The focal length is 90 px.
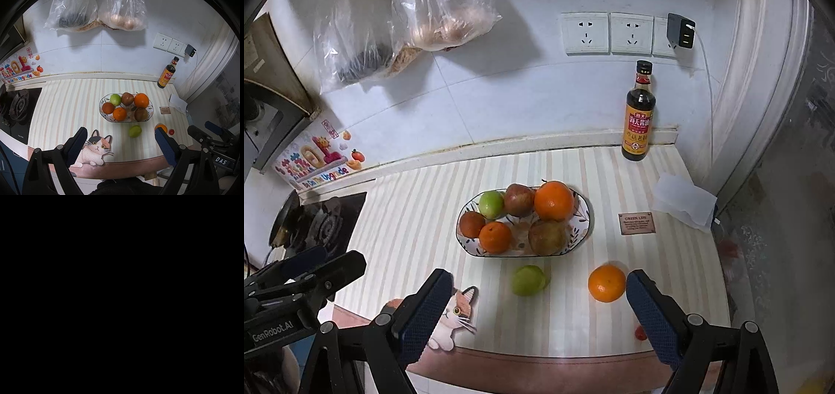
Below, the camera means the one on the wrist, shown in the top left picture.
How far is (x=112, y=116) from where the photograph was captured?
16.89 inches

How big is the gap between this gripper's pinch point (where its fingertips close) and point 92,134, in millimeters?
299

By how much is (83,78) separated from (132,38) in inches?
14.70

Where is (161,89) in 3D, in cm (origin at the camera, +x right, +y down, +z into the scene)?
(28.2, -8.5, 58.2)

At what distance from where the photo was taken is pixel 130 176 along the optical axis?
0.984 ft

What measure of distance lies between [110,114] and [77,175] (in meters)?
0.333

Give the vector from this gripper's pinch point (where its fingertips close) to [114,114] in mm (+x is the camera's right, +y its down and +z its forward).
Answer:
(-24, 17, 263)

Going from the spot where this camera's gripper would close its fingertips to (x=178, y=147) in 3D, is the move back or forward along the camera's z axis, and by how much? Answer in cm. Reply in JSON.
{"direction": "back", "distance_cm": 6.3}

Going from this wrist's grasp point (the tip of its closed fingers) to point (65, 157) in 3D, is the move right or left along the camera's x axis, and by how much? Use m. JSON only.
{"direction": "left", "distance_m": 0.048}

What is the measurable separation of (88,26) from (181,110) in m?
0.666

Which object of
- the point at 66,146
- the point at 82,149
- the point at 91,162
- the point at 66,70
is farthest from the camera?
the point at 66,70

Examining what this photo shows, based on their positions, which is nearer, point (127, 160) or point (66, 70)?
point (127, 160)

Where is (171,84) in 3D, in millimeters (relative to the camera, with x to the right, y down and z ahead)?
(398, -135, 631)

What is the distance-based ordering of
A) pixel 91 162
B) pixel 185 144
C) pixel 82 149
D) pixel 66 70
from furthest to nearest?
pixel 66 70, pixel 185 144, pixel 82 149, pixel 91 162

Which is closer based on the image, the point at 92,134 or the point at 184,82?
the point at 92,134

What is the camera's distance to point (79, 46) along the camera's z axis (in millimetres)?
360

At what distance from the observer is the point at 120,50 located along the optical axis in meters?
0.413

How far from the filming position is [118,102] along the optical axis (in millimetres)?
430

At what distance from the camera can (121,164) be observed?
0.326m

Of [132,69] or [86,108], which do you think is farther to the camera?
[132,69]

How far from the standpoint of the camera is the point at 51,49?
0.327 metres

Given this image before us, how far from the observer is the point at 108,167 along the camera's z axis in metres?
0.311

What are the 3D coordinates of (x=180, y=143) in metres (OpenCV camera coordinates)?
(0.329, 0.231, 0.396)

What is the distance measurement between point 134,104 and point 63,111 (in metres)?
0.369

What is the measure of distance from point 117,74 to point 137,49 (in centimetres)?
19.4

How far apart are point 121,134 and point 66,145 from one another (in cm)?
34.8

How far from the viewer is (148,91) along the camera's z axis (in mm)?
556
